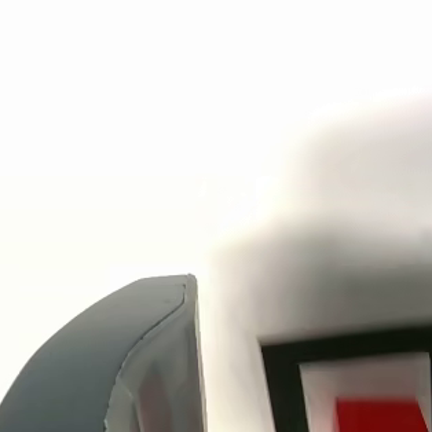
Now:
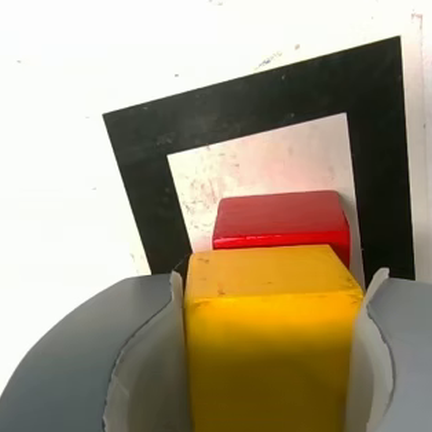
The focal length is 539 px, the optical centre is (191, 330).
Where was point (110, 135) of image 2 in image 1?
[263, 354]
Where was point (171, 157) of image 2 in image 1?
[302, 367]
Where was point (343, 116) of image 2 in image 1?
[426, 354]
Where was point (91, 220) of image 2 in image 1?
[238, 402]
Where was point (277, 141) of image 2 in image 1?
[379, 365]
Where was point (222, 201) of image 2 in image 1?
[337, 401]
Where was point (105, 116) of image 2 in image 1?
[260, 341]
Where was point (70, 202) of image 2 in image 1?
[225, 390]
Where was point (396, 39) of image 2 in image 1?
out of view
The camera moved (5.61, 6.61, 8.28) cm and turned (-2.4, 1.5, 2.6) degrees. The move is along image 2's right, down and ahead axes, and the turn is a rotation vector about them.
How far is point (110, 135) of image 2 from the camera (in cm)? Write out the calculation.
Match in image 1: (263, 354)
Lens distortion: small
Without the rotation = (263, 354) rotated by (2.4, -1.5, -2.6) degrees = (249, 328)
Parallax in y = 328 - 135 = 193 px
Pixels from centre = 328 - 330 = -2 px
Depth = (focal length * move down - pixels from centre * move ahead) / parallax = (539 * 6.61 - (-2) * 8.28) / 193 = (3562.79 - (-16.56)) / 193 = 3579.35 / 193 = 18.5 cm
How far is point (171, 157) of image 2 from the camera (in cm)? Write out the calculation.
Match in image 1: (302, 367)
Lens distortion: small
Without the rotation = (302, 367) rotated by (2.4, -1.5, -2.6) degrees = (288, 340)
Parallax in y = 340 - 157 = 183 px
Pixels from centre = 340 - 330 = 10 px
Depth = (focal length * move down - pixels from centre * move ahead) / parallax = (539 * 6.61 - 10 * 8.28) / 183 = (3562.79 - 82.8) / 183 = 3479.99 / 183 = 19.0 cm
